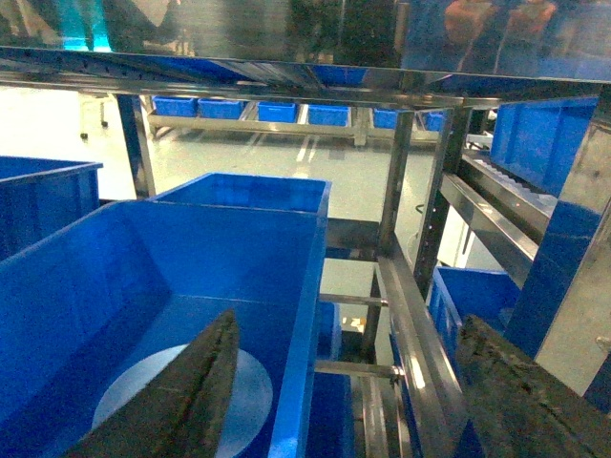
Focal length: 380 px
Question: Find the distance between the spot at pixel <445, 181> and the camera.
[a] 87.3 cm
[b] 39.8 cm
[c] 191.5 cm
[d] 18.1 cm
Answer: [a] 87.3 cm

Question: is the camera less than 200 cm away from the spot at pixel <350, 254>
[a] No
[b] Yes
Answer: [b] Yes

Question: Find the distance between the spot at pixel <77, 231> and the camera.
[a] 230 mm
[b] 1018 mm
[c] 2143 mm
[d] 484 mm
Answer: [d] 484 mm

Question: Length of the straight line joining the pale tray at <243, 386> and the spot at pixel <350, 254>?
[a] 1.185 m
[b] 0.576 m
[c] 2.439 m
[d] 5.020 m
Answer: [b] 0.576 m

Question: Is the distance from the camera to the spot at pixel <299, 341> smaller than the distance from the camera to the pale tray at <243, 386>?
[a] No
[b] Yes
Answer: [b] Yes

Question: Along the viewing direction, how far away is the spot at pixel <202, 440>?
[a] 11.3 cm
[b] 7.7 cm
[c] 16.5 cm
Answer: [b] 7.7 cm

